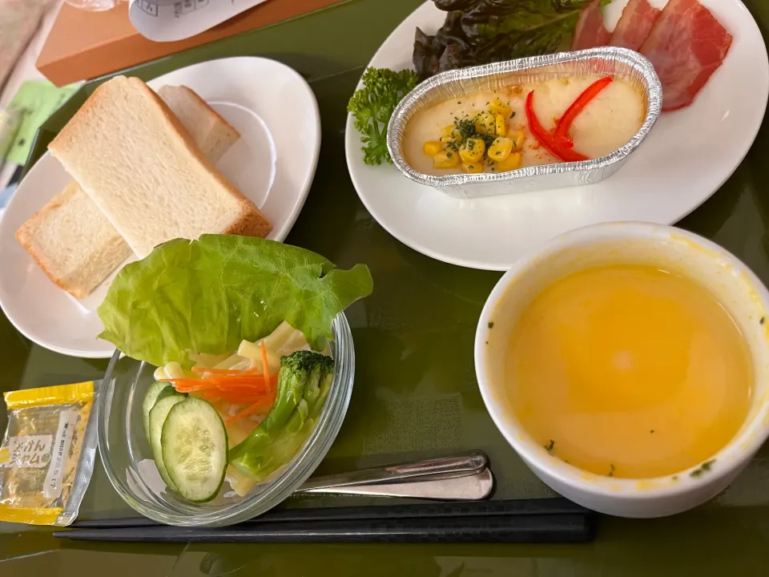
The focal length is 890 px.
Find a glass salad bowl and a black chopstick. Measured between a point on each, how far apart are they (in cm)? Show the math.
Glass salad bowl: at (227, 503), depth ≈ 36.4 cm
Black chopstick: at (370, 530), depth ≈ 34.1 cm
Gap across the image ≈ 5.9 cm
Depth gap = 36.4 - 34.1 = 2.3 cm
Straight-line distance = √(gap across the image² + depth gap²) = √(5.9² + 2.3²) = 6.3 cm
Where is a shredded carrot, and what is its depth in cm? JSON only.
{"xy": [231, 385], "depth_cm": 36.3}
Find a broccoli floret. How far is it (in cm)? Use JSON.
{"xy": [287, 413], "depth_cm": 35.4}
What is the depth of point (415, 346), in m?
0.39
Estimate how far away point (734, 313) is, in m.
0.29
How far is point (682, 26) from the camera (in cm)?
38.2
